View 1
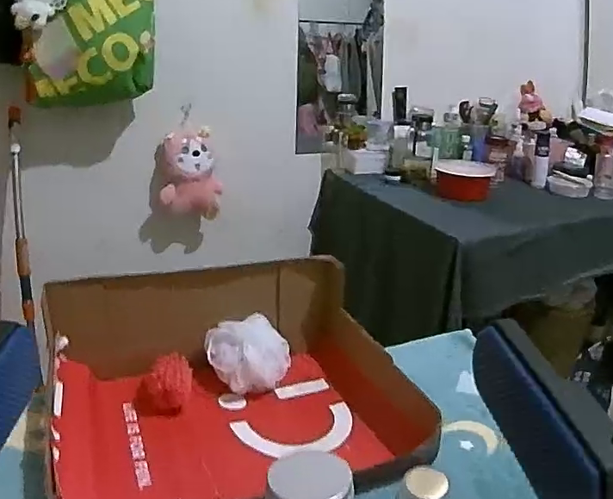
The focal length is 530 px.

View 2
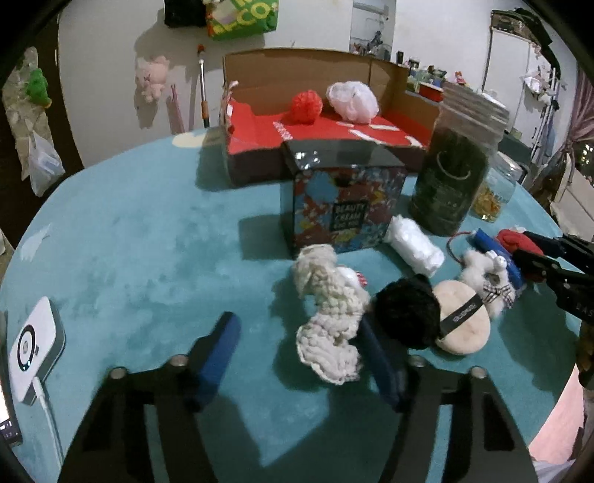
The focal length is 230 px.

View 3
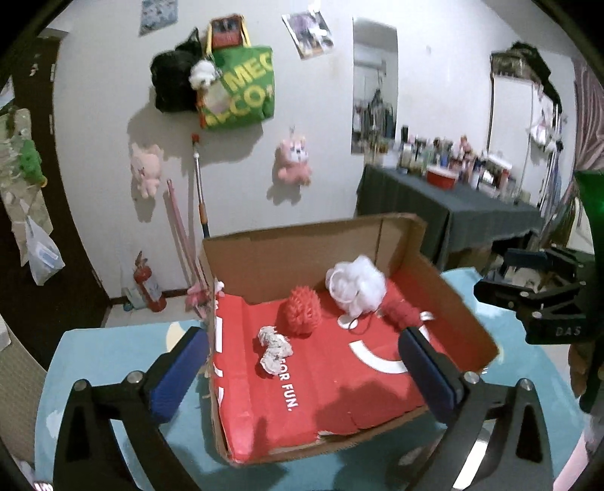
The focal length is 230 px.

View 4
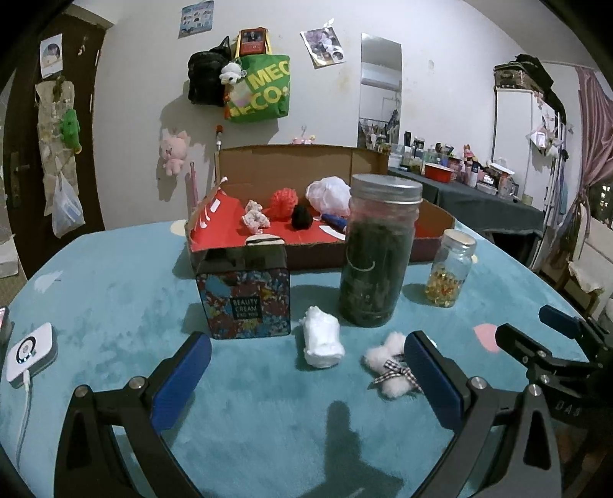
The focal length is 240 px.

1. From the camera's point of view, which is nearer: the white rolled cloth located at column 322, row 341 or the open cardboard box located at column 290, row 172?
The white rolled cloth.
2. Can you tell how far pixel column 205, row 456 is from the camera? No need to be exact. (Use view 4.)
0.1 meters.
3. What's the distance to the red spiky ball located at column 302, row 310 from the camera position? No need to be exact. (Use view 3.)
0.3 meters.
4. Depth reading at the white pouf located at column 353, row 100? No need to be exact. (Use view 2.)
0.3 meters.
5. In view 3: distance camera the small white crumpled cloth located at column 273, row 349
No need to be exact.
0.3 meters.
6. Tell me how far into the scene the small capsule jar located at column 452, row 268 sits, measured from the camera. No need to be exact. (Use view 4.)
0.2 meters.
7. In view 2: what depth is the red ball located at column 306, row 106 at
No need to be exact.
0.3 meters.
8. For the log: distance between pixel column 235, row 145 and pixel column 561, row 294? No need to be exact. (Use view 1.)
1.1 meters.
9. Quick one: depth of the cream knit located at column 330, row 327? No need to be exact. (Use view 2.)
0.1 meters.
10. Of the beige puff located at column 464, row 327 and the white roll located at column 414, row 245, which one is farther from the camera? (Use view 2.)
The white roll.
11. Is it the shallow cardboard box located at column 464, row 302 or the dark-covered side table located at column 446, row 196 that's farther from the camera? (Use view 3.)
The dark-covered side table.
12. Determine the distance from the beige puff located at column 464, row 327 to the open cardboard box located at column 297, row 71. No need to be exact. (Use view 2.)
0.4 meters.
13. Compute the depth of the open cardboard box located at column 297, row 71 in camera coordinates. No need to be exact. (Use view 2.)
0.3 meters.
